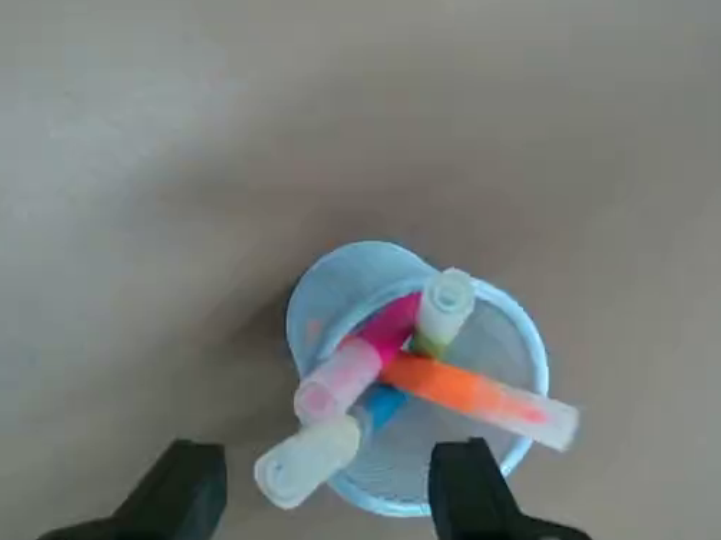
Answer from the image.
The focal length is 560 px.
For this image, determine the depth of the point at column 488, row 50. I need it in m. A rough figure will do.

About 0.26 meters.

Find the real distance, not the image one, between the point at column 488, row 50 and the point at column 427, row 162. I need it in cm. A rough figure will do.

Estimated: 6 centimeters.

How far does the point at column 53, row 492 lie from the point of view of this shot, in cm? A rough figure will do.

Looks like 26 centimeters.

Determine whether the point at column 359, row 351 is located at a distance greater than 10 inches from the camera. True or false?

false

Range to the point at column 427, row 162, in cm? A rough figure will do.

It's about 27 centimeters away.

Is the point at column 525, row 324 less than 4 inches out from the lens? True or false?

false

